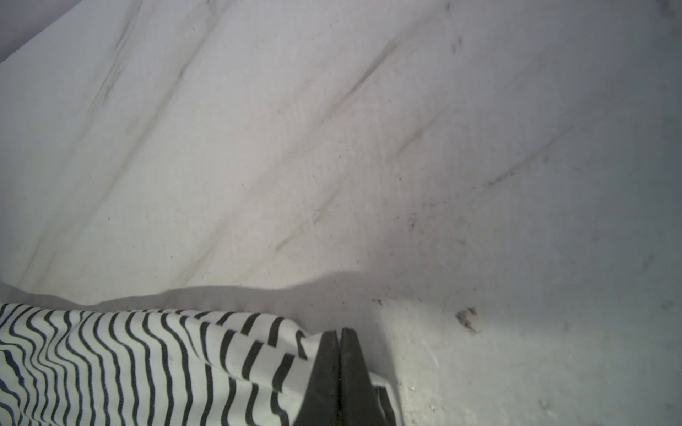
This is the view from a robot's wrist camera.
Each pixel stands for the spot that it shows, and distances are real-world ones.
measured distance the spot at pixel x=588, y=219 to the spot at pixel x=217, y=261	17.5 cm
camera depth of the spot at pixel x=588, y=219	8.6 cm
the spot at pixel x=529, y=121 vs the spot at pixel x=137, y=220 closest	the spot at pixel x=529, y=121
sensor-to-spot at pixel x=320, y=300 distance	12.3 cm
camera-to-spot at pixel x=429, y=240 distance	10.4 cm
measured depth of the spot at pixel x=217, y=261	14.4 cm
